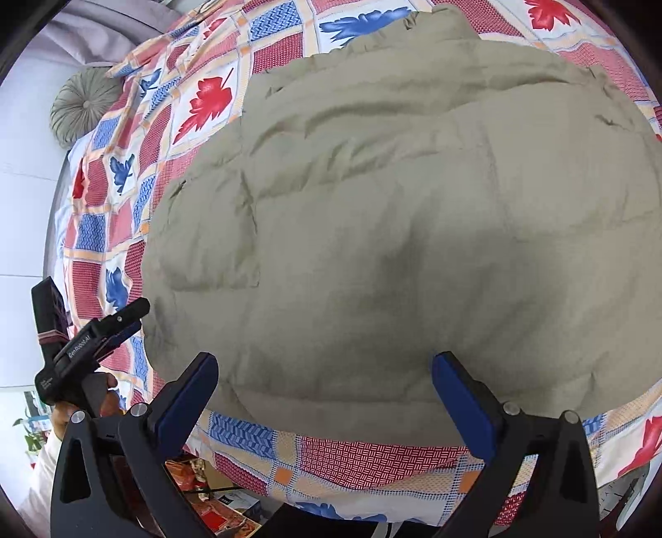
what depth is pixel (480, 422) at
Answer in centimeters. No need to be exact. 6 cm
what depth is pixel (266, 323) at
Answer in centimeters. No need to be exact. 15 cm
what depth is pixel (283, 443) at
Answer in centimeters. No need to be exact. 20 cm
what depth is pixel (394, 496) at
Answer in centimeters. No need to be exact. 15 cm
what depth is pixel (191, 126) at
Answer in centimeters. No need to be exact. 33 cm
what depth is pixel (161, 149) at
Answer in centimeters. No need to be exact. 35 cm
